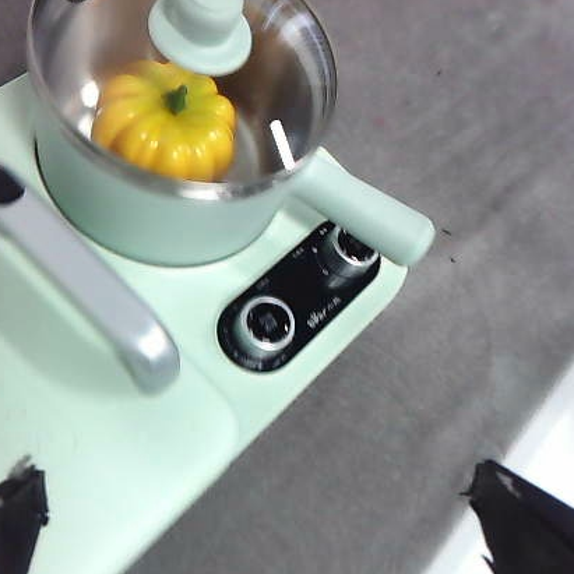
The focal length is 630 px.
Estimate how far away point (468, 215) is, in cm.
52.6
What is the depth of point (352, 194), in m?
0.354
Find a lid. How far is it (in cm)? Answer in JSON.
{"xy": [232, 31], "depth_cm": 29.6}
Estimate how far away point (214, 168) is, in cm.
35.6
